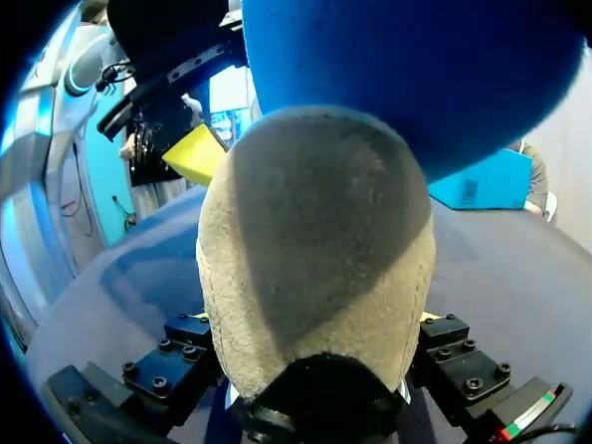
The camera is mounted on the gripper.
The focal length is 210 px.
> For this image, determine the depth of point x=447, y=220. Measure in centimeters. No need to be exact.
Depth: 28 cm.
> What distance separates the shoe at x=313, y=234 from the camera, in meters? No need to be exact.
Approximately 0.05 m.
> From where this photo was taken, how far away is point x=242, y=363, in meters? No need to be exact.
Around 0.06 m.
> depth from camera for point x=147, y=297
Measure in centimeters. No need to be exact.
It's 16 cm away.
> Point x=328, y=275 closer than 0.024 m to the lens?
no
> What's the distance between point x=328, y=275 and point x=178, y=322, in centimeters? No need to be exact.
roughly 8 cm
